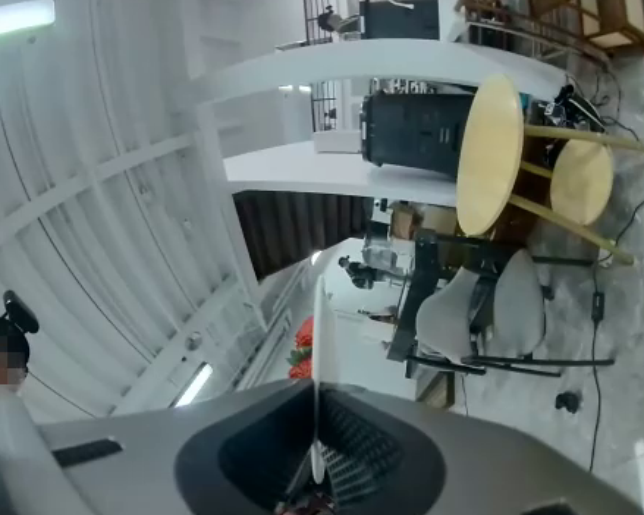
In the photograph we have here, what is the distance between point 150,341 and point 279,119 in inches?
261.28

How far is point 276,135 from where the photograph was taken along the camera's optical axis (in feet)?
20.32

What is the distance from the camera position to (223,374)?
2.67m

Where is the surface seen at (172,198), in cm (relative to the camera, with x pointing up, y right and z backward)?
(53.2, -131.3, -169.6)

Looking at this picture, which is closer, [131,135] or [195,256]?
[131,135]

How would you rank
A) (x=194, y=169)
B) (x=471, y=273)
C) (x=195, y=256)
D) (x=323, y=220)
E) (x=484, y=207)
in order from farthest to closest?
1. (x=323, y=220)
2. (x=195, y=256)
3. (x=194, y=169)
4. (x=471, y=273)
5. (x=484, y=207)

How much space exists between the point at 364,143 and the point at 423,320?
4.157 feet

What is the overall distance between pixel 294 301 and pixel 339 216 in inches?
73.42

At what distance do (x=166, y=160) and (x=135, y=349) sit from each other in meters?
1.65

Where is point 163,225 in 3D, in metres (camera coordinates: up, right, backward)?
(0.294, -1.367, -1.657)

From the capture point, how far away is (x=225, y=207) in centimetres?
204.2

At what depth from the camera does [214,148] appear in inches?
69.26

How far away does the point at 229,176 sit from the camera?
2.14 meters

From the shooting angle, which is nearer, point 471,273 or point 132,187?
point 471,273

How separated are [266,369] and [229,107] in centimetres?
603.4

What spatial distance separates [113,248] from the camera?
49.21 inches

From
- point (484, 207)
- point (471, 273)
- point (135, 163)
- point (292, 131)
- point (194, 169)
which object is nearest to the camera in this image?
point (484, 207)

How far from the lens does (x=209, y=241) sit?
86.67 inches

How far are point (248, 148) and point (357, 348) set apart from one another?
6.07 metres

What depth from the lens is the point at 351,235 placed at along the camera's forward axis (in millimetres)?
3807

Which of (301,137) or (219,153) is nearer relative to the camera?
(219,153)

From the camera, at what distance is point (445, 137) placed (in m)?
1.32

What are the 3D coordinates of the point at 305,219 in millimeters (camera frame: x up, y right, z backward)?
(535, -224, -3057)
